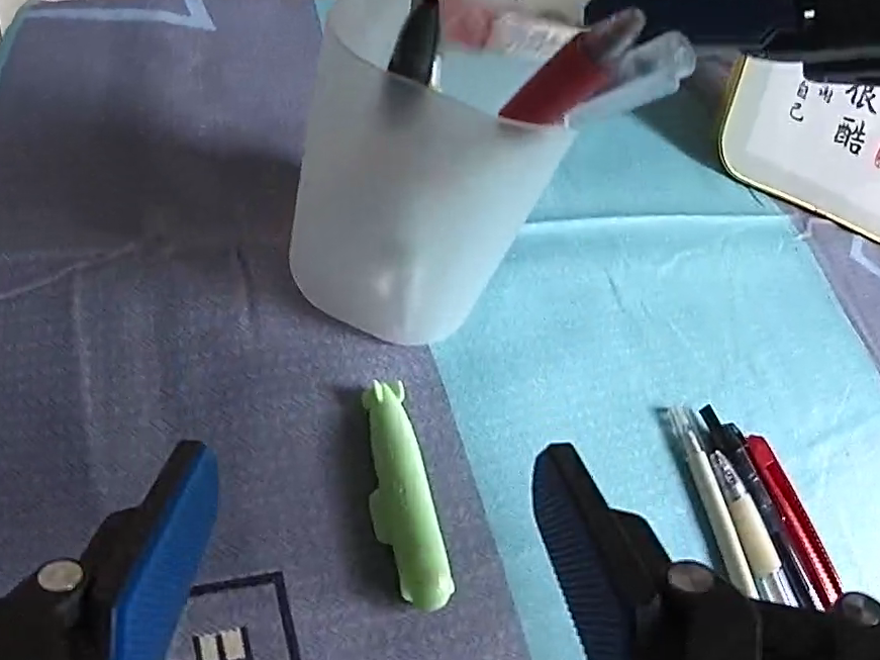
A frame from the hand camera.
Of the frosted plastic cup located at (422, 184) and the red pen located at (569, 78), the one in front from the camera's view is the red pen.
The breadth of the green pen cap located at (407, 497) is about 0.018 meters.
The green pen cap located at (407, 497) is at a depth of 0.162 meters.
